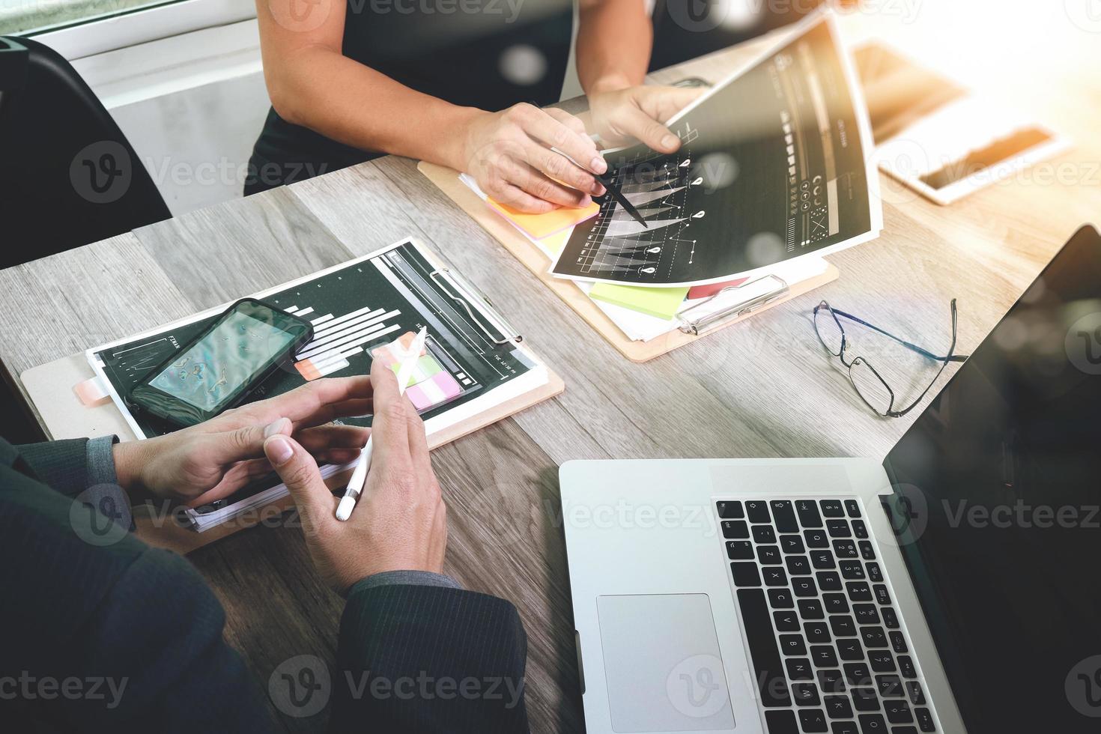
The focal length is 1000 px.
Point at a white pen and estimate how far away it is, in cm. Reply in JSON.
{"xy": [370, 443], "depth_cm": 62.3}
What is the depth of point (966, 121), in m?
0.995
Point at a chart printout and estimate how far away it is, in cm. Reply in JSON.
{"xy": [743, 178], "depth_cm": 81.9}
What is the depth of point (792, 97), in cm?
81.6
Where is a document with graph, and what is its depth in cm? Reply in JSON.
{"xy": [347, 346], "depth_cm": 71.3}
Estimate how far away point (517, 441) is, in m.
0.690
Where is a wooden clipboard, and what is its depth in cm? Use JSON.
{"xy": [112, 420], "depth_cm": 66.5}
